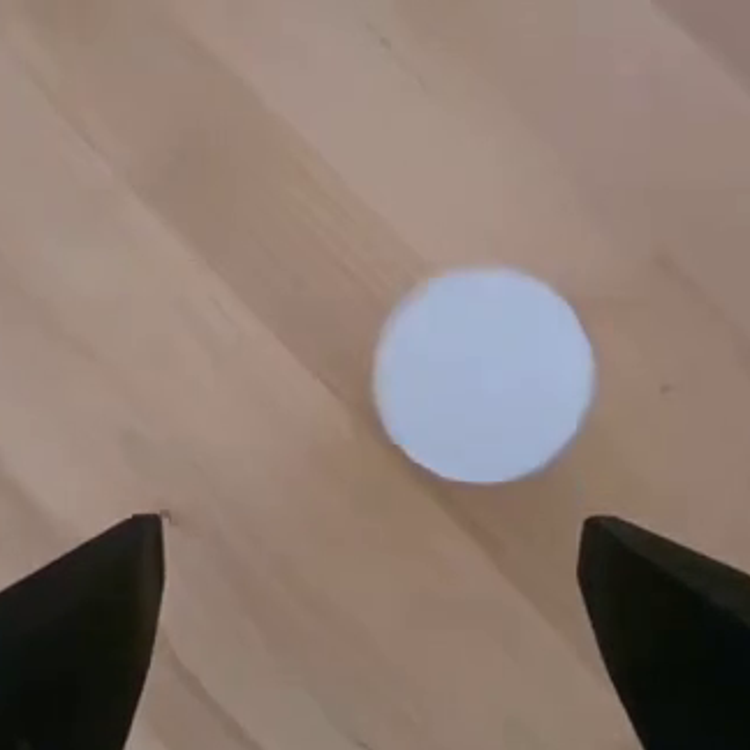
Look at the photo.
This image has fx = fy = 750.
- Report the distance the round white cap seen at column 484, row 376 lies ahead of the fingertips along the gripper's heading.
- ~0.051m.
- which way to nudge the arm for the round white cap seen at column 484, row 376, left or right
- Right.
